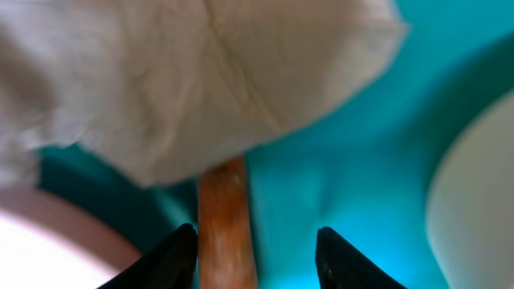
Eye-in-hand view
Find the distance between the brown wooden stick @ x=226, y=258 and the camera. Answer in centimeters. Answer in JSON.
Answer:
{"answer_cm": 8.9}
